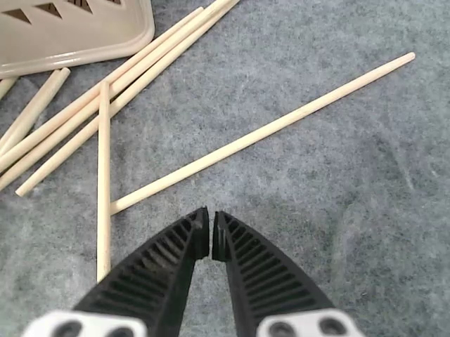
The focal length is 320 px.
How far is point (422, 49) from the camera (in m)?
0.19
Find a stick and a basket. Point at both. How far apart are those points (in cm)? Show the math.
Stick: pixel (209, 159), depth ≈ 16.6 cm
Basket: pixel (46, 35), depth ≈ 17.5 cm
Difference in the image plane ≈ 11.4 cm
Depth difference = 17.5 − 16.6 = 0.9 cm
Distance = √(difference in the image plane² + depth difference²) = √(11.4² + 0.9²) = 11.4 cm
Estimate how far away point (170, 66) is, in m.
0.19
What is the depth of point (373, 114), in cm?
17.4
